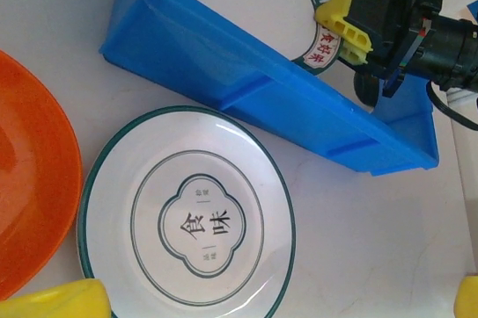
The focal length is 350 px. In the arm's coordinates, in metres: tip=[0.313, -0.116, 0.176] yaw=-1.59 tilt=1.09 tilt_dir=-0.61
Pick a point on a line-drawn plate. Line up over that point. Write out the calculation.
Line-drawn plate: at (188, 229)
Spot straight below the gripper: (79, 301)
Gap right in the image ≈ 0.063 m
Gap up in the image ≈ 0.049 m
Image right, in the arm's axes = (cos(yaw), sin(yaw)) = (cos(-1.59), sin(-1.59)) = (-0.019, -1.000)
Image up, in the arm's axes = (-sin(yaw), cos(yaw)) = (1.000, -0.019)
Move = gap right × image right + gap up × image up = 0.063 × (-0.019, -1.000) + 0.049 × (1.000, -0.019) = (0.048, -0.064) m
New position = tip + move = (0.313, -0.116) + (0.048, -0.064) = (0.361, -0.180) m
Length of the move = √(0.048² + (-0.064)²) = 0.080 m
Already lined up (within 0.02 m)? 0.080 ≥ 0.02, so no
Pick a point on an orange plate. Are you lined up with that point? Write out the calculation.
Orange plate: at (28, 177)
Spot straight below the gripper: (79, 301)
Gap right in the image ≈ -0.041 m
Gap up in the image ≈ 0.063 m
Image right, in the arm's axes = (cos(yaw), sin(yaw)) = (cos(-1.59), sin(-1.59)) = (-0.019, -1.000)
Image up, in the arm's axes = (-sin(yaw), cos(yaw)) = (1.000, -0.019)
Move = gap right × image right + gap up × image up = -0.041 × (-0.019, -1.000) + 0.063 × (1.000, -0.019) = (0.064, 0.040) m
New position = tip + move = (0.313, -0.116) + (0.064, 0.040) = (0.377, -0.076) m
Length of the move = √(0.064² + 0.040²) = 0.075 m
Lined up (within 0.02 m)? 0.075 ≥ 0.02, so no
